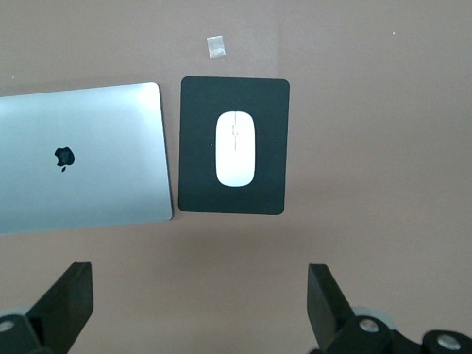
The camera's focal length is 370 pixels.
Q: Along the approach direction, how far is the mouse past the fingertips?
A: 39.4 cm
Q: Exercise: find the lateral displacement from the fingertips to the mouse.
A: 2.6 cm to the right
